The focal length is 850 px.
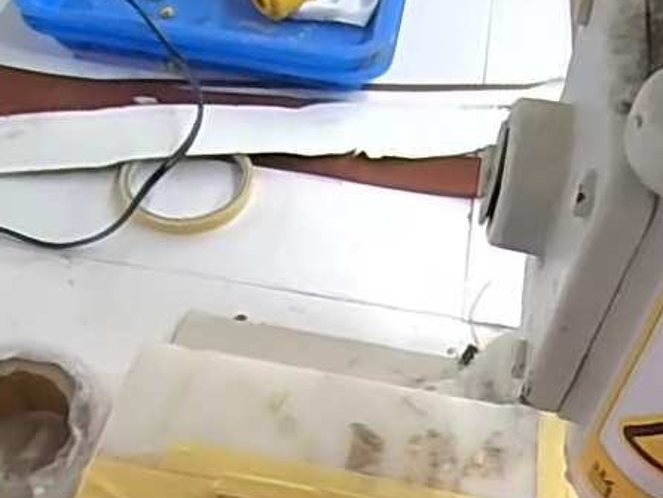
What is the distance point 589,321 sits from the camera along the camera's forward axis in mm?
200

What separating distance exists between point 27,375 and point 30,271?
10.1 cm

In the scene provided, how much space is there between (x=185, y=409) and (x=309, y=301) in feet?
0.450

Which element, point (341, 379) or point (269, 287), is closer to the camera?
point (341, 379)

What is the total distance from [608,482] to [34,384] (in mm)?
329

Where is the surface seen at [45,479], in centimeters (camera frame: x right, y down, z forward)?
(-13.3, 10.7, 40.4)

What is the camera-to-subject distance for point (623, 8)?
0.204 metres

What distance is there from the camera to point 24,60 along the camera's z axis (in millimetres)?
668

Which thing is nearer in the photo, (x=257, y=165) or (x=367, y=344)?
(x=367, y=344)

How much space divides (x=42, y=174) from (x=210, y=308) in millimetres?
159

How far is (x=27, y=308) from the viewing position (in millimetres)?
522

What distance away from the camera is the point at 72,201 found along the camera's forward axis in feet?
1.835

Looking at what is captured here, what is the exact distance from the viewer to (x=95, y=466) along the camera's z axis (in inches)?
15.44

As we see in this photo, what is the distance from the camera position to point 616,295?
0.190 metres

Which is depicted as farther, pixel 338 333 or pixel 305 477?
pixel 338 333

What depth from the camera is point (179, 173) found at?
0.576 meters

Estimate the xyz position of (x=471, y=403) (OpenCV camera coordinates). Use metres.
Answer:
(0.069, 0.076, 0.412)

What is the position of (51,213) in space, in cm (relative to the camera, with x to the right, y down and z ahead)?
(-17.7, -2.3, 54.9)

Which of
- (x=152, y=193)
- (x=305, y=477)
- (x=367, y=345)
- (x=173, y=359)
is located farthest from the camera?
(x=152, y=193)

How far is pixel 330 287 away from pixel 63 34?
0.968 feet

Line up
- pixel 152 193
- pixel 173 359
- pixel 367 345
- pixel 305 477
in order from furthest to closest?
pixel 152 193 → pixel 367 345 → pixel 173 359 → pixel 305 477

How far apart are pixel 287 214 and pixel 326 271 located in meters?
0.052

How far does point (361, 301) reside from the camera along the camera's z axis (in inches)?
20.67
